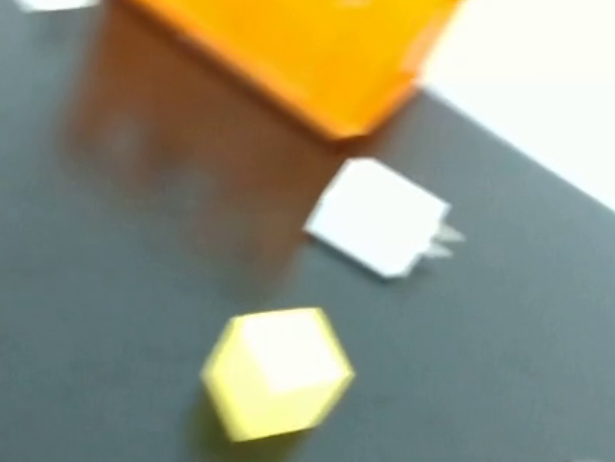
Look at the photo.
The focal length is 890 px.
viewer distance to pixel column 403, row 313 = 0.448 metres.
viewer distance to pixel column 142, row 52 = 0.520 metres.
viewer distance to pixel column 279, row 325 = 0.350 metres.
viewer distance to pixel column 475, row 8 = 0.613 metres.
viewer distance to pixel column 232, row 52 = 0.543 metres.
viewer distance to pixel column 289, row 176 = 0.493 metres.
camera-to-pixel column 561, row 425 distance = 0.436 metres.
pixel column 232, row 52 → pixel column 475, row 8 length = 0.176 metres.
